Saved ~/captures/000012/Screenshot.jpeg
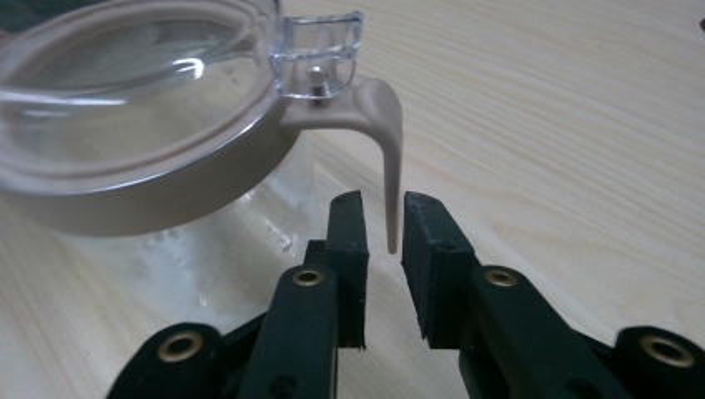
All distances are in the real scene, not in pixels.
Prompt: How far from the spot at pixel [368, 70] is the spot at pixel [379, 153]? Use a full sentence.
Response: The direct distance between the spot at pixel [379, 153] and the spot at pixel [368, 70] works out to 76 mm.

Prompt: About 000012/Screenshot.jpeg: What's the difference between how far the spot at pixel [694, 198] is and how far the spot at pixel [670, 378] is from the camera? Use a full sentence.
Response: Along the optical axis, the spot at pixel [694, 198] lies beyond the spot at pixel [670, 378] by 124 mm.

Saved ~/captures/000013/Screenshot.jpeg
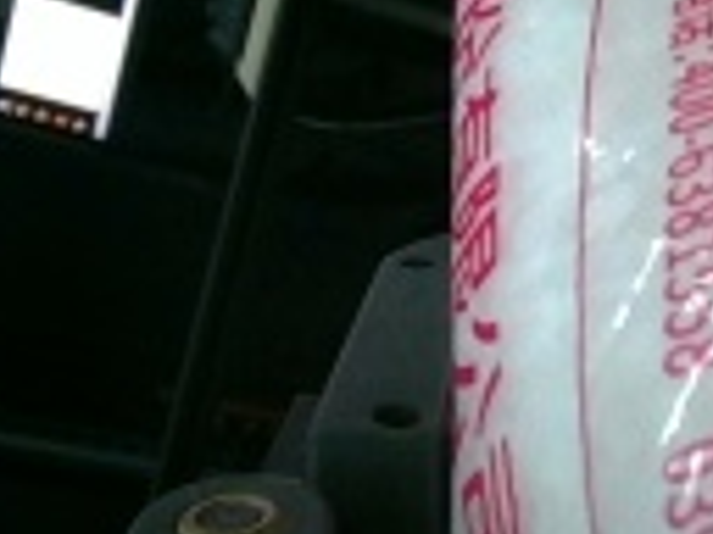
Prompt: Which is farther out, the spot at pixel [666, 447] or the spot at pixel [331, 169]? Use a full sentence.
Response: For the spot at pixel [666, 447] versus the spot at pixel [331, 169], the deeper object is the spot at pixel [331, 169].

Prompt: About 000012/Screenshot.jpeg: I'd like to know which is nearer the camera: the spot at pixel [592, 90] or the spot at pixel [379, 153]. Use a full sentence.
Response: Looking at the spot at pixel [592, 90] and the spot at pixel [379, 153], what sits nearer the lens is the spot at pixel [379, 153].

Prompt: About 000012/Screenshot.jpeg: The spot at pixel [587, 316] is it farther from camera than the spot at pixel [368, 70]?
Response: no

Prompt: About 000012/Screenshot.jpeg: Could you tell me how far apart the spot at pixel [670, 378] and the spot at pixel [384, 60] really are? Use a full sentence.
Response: The straight-line distance between the spot at pixel [670, 378] and the spot at pixel [384, 60] is 233 mm.

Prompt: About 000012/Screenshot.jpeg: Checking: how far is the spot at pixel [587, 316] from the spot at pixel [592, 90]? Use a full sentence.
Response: A straight line from the spot at pixel [587, 316] to the spot at pixel [592, 90] would be 155 mm long.

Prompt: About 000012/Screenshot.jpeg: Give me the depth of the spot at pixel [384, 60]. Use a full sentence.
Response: The spot at pixel [384, 60] is at a depth of 248 mm.

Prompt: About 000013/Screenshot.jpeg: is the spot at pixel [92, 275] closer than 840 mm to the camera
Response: no

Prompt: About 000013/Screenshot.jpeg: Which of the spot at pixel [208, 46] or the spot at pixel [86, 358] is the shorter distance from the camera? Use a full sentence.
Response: Of the spot at pixel [208, 46] and the spot at pixel [86, 358], the shallower in depth is the spot at pixel [208, 46].

